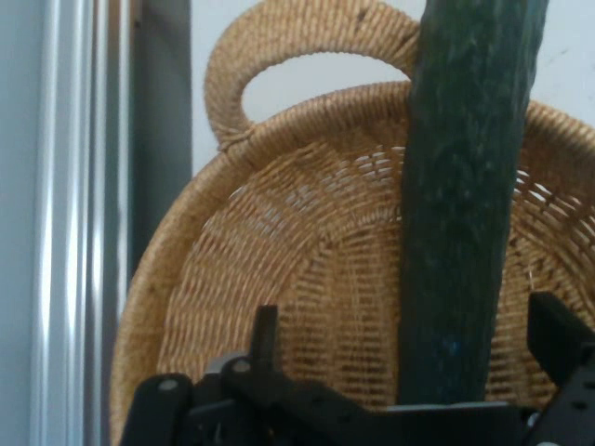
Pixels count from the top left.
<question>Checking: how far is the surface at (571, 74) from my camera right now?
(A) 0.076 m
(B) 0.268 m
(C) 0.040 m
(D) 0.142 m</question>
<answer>B</answer>
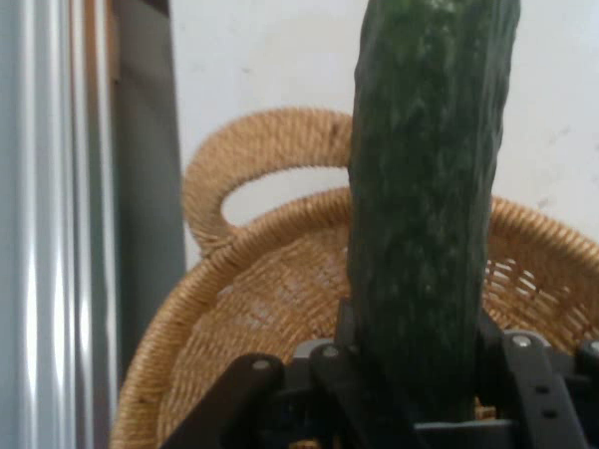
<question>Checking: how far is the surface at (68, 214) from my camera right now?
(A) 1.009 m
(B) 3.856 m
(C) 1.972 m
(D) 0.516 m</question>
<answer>D</answer>
